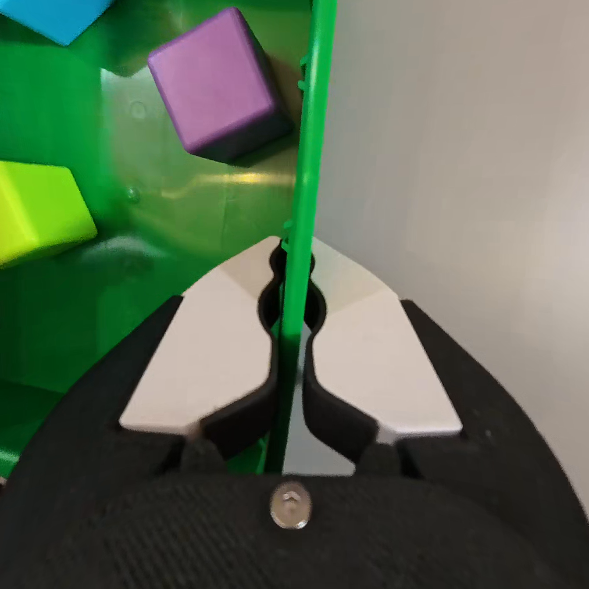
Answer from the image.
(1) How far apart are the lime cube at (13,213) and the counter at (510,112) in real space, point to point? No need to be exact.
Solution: About 22 centimetres.
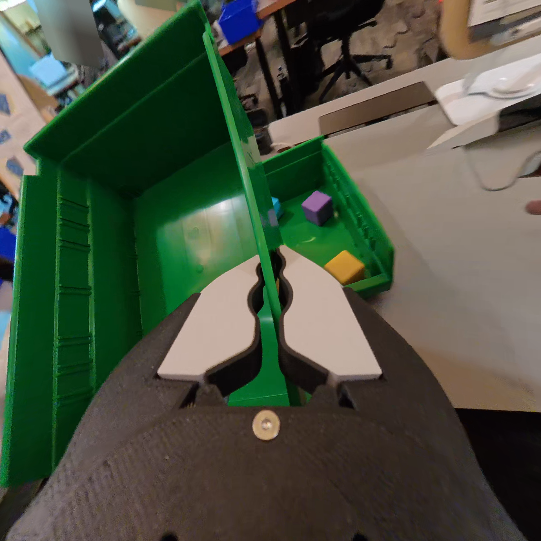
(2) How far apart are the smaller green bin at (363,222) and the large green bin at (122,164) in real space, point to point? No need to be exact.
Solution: About 31 centimetres.
